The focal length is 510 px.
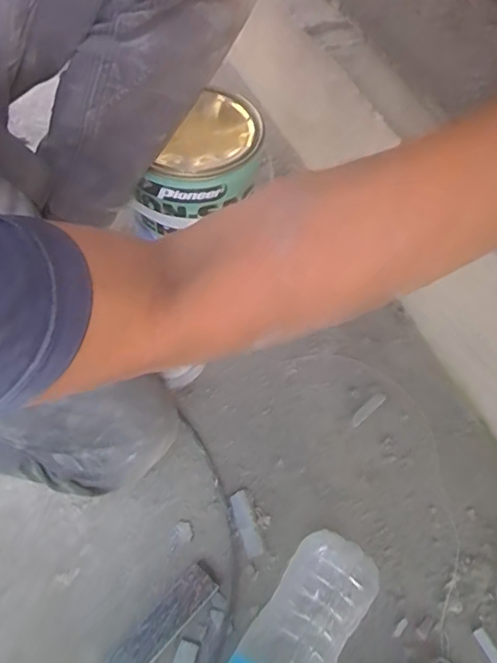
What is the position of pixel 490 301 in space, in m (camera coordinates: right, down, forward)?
(0.251, -0.030, 0.530)

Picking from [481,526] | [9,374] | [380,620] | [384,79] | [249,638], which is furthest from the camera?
[384,79]

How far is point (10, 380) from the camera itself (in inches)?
7.68

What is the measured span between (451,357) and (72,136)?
48.3 centimetres

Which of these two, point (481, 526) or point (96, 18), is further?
point (481, 526)

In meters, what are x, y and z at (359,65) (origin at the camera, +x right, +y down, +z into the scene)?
(0.143, -0.342, 0.664)

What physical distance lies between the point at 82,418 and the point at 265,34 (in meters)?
0.772

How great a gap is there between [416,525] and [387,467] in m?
0.066

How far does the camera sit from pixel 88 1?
36.5cm

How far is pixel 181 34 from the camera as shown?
37.5cm

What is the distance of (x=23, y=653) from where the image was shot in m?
0.423

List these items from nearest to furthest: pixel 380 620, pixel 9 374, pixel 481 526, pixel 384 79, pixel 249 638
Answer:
pixel 9 374
pixel 249 638
pixel 380 620
pixel 481 526
pixel 384 79

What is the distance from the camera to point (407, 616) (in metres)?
0.495

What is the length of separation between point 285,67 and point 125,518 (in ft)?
2.381

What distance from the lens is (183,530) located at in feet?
1.711

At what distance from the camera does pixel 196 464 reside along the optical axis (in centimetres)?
56.0

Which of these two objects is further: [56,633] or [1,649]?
[56,633]

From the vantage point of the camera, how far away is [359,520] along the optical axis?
53.6 centimetres

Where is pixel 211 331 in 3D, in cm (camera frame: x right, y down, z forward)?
(-1.7, 0.0, 23.5)

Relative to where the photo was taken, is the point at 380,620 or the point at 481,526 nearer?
the point at 380,620

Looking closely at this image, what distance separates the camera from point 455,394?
63.0cm

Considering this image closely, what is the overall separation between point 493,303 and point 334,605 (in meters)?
0.330

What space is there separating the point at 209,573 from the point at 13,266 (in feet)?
1.345
